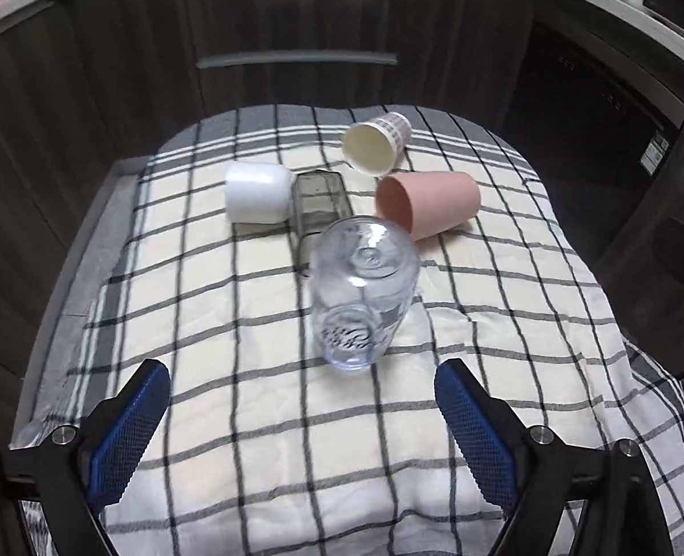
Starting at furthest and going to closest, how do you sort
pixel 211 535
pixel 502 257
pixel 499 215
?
1. pixel 499 215
2. pixel 502 257
3. pixel 211 535

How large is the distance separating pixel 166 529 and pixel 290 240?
304 mm

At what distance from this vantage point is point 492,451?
0.074m

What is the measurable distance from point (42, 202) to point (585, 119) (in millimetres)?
1405

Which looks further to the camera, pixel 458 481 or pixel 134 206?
pixel 134 206

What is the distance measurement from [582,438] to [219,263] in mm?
414

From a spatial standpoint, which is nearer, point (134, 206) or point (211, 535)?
point (211, 535)

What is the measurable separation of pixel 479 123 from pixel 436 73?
0.835 ft

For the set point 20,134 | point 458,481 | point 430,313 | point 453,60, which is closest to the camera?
point 458,481

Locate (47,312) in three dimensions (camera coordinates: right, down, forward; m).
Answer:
(-0.782, 0.101, 0.695)

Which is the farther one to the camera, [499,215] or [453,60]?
[453,60]

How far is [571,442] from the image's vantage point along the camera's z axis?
10.16 inches

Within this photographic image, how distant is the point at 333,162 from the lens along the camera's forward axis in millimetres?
451

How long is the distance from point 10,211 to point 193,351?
2.328 feet

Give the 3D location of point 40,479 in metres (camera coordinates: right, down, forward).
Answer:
(-0.061, 0.044, 0.044)

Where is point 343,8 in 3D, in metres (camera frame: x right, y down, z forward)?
(0.025, -0.722, 0.745)

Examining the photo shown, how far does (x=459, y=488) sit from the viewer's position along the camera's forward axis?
0.780ft

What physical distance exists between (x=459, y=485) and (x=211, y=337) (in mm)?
251

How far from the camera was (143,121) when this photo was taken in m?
0.947

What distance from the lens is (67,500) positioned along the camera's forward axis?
4.2 cm

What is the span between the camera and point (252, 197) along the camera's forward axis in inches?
13.22

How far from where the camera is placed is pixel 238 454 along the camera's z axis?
242 millimetres

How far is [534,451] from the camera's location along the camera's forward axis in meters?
0.068
